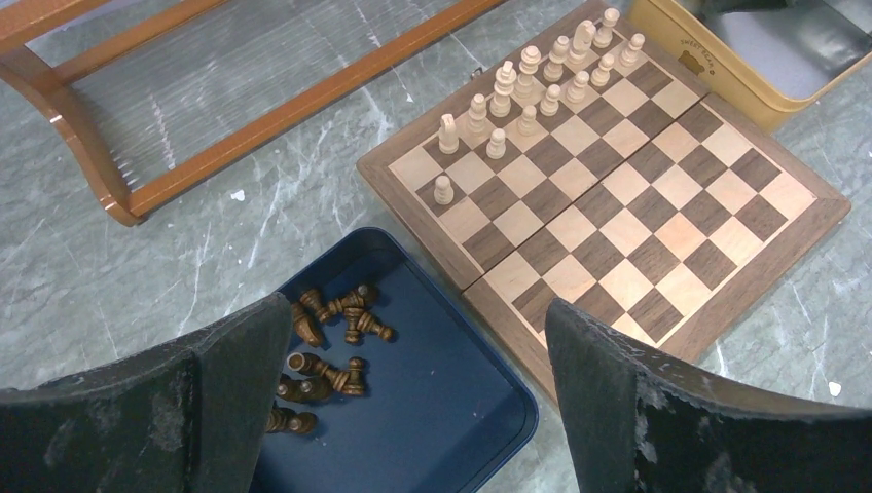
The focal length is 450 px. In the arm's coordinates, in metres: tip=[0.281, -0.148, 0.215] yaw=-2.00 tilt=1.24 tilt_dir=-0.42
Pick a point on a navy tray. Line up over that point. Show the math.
Navy tray: pixel (462, 410)
Going straight down, the gripper lands at: (431, 364)
Error right in the picture ≈ 0.024 m
Error up in the picture ≈ -0.033 m
Picture right, in the arm's axes = (cos(yaw), sin(yaw)) = (cos(-2.00), sin(-2.00)) = (-0.416, -0.909)
Picture up, in the arm's axes = (-sin(yaw), cos(yaw)) = (0.909, -0.416)
Move = error right · picture right + error up · picture up = 0.024 · (-0.416, -0.909) + (-0.033) · (0.909, -0.416) = (-0.040, -0.008) m
Target = tip + move = (0.281, -0.148) + (-0.040, -0.008) = (0.241, -0.156) m
Distance to move = √((-0.040)² + (-0.008)²) = 0.041 m
Already lined up (within 0.02 m)? 0.041 ≥ 0.02, so no
